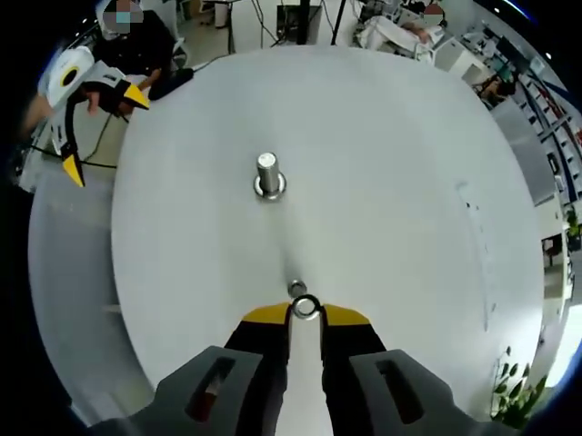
depth from camera for the spot at pixel (428, 354)
In millimetres, please. Digits only.
=> 181
The spot at pixel (212, 266) to the spot at pixel (241, 243), how far? In millimetres, please. Digits only.
=> 43
State how much farther from the camera the spot at pixel (247, 96) is than the spot at pixel (212, 266). In millimetres, please. Digits only.
=> 65
Tell me the depth offset from the spot at pixel (241, 243) to the spot at pixel (296, 141). In millimetres, please. Digits only.
=> 37
What's the distance from my viewpoint to the spot at pixel (158, 163)? In millimetres, please. Digits only.
=> 224
Tell me the distance from the camera to the spot at pixel (336, 202). In millimetres, please. Digits only.
=> 224
